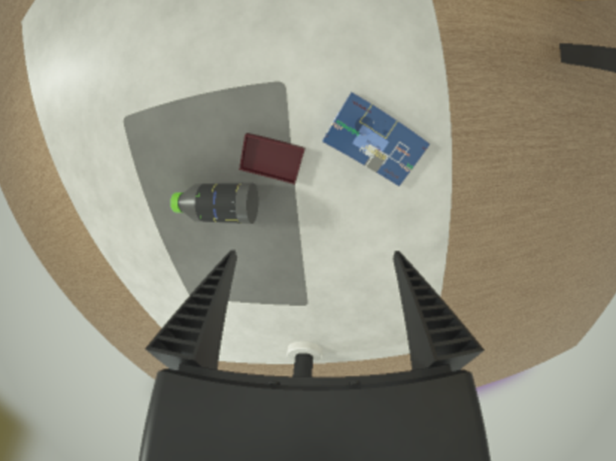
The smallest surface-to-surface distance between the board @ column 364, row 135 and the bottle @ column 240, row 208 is 106 millimeters.
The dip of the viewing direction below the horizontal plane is 55 deg.
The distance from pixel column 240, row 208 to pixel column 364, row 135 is 180 millimeters.
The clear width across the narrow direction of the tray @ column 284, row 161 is 47 millimeters.
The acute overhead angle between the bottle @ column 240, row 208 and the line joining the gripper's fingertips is 0 deg.
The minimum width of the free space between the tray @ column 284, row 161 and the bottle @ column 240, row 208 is 12 millimeters.
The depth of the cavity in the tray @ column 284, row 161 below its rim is 8 millimeters.
